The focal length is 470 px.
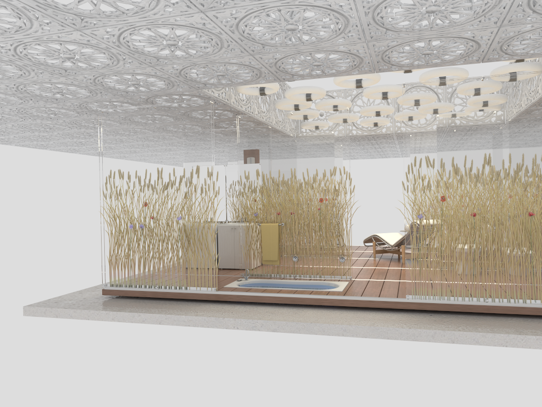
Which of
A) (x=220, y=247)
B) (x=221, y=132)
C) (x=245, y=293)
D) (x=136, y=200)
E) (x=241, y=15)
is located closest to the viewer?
(x=241, y=15)

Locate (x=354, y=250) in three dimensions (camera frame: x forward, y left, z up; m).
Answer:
(11.03, -1.97, -1.10)

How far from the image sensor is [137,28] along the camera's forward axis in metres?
4.20

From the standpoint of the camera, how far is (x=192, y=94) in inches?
270

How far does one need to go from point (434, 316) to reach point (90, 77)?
5064 millimetres

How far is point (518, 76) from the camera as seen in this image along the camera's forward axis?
5.29 metres

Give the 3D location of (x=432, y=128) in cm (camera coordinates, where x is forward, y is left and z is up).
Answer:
(555, -191, 89)

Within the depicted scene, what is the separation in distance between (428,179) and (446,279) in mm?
1194

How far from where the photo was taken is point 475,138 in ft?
17.8

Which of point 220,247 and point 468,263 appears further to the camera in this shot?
point 220,247

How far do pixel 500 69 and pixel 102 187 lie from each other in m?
6.05

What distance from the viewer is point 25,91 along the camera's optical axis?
21.1 ft

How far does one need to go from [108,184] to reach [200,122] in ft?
5.57

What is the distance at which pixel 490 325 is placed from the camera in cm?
507

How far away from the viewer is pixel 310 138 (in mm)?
7254

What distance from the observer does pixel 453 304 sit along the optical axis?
18.2ft

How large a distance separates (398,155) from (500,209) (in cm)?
1285

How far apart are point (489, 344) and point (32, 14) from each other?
5.22 m

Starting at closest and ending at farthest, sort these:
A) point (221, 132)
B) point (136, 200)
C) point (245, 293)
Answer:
1. point (245, 293)
2. point (136, 200)
3. point (221, 132)

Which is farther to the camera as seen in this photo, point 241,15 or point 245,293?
point 245,293

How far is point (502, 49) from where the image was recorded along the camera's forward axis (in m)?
5.01

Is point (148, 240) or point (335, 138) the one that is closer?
point (148, 240)

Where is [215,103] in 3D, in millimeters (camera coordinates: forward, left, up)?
(7518, 894, 1598)
